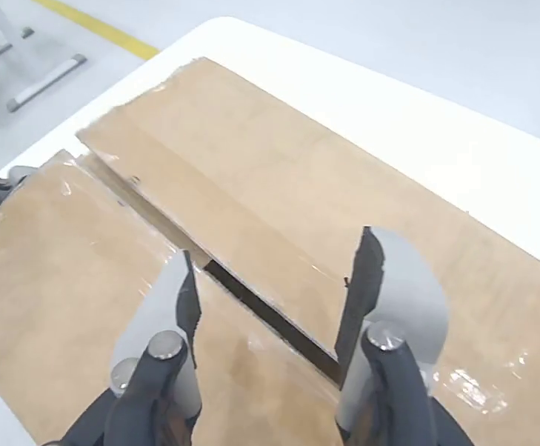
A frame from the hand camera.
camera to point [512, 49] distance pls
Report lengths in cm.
I'd estimate 146.2cm.

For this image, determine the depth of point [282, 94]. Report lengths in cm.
Roughly 57.5cm from the viewpoint.

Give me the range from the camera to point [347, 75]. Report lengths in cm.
57.1cm.

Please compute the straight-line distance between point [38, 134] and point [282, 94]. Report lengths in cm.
Roughly 153.7cm.

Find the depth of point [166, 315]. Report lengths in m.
I'd estimate 0.095m.

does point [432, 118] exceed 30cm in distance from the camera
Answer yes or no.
yes

